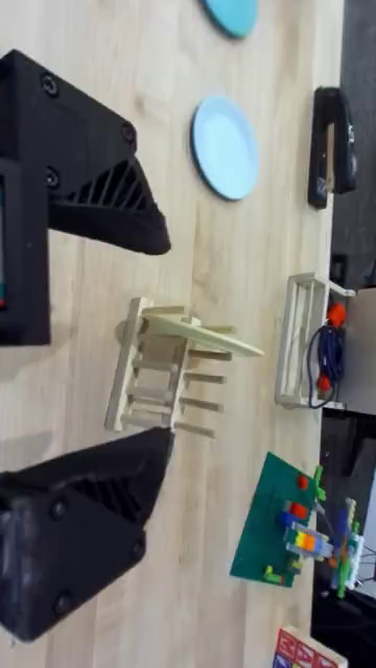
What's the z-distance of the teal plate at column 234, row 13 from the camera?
Around 45.8 cm.

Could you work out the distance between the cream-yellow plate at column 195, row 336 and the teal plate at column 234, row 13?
Around 42.2 cm.

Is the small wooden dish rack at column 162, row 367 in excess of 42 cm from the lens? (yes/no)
No.

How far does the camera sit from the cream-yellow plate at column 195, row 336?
Around 30.2 cm.

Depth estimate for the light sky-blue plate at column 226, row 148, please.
Around 45.2 cm.

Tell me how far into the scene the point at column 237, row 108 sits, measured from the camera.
Around 45.9 cm.

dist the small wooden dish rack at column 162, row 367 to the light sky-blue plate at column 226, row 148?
Around 28.7 cm.

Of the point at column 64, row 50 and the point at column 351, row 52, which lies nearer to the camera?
The point at column 64, row 50.

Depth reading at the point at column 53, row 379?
Around 32.0 cm.

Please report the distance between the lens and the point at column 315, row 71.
Around 59.9 cm.

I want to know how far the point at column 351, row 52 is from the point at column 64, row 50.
Around 318.1 cm.

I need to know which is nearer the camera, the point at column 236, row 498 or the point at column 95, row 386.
The point at column 95, row 386.

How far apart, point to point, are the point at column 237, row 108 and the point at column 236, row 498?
Around 48.2 cm.

